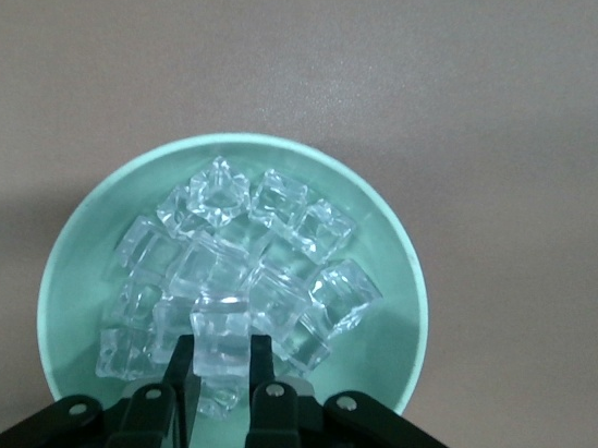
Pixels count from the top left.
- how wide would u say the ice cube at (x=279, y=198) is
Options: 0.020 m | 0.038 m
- 0.020 m
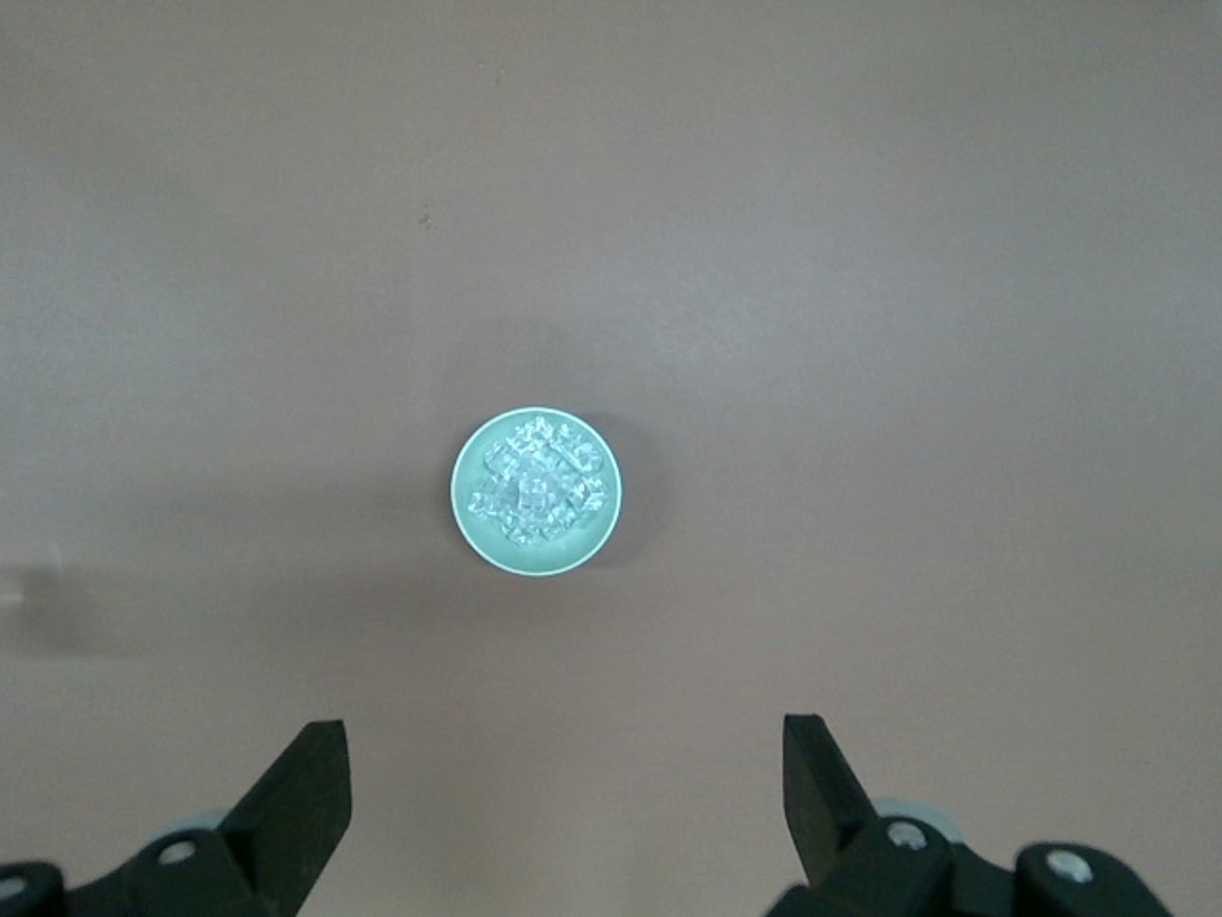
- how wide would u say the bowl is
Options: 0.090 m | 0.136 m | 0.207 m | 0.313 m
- 0.136 m
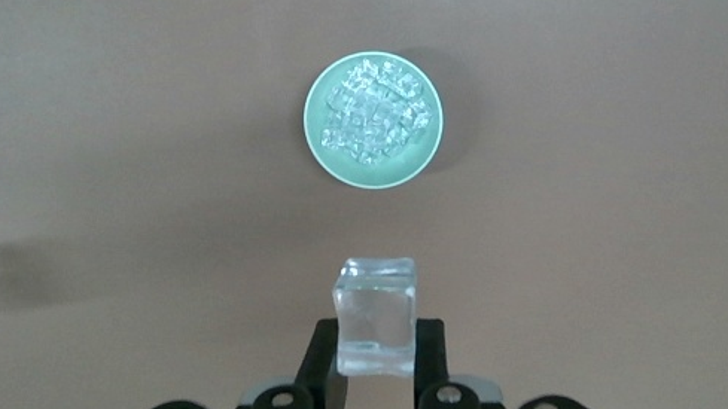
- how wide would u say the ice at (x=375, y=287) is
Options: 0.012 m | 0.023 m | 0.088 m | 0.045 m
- 0.023 m
